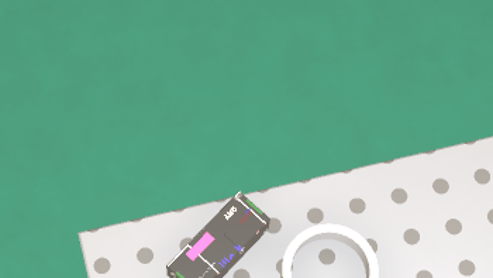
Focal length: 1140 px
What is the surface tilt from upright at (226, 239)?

90 degrees.

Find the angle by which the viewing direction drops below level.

69 degrees.

